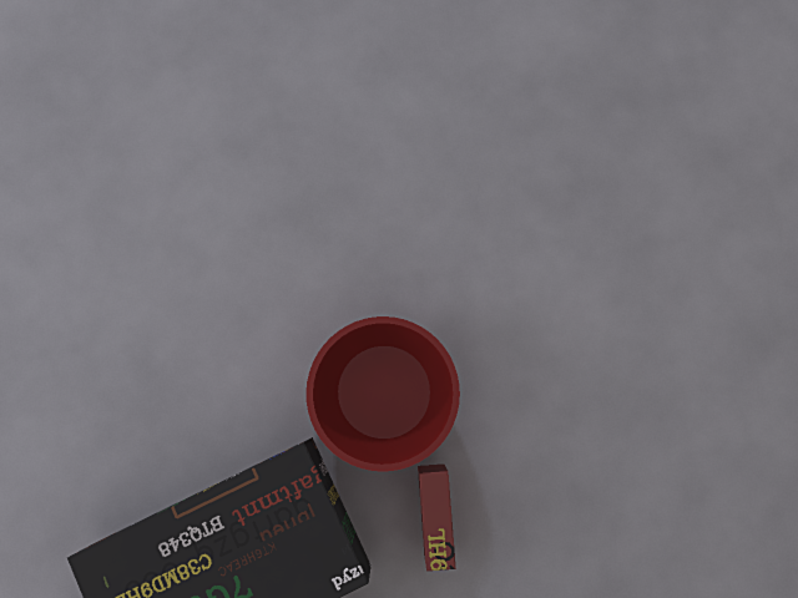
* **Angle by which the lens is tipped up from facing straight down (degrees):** 7 deg
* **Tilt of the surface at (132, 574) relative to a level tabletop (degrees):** 0 deg
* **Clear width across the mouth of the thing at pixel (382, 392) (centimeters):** 8 cm
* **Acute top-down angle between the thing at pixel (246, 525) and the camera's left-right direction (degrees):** 26 deg
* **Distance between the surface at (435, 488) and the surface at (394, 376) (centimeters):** 7 cm
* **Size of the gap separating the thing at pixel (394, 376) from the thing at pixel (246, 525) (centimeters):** 1 cm
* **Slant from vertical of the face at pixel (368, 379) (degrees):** 90 deg
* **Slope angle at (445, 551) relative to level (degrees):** 0 deg
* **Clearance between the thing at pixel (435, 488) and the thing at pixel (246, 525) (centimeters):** 3 cm
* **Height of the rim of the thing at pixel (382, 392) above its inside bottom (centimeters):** 3 cm
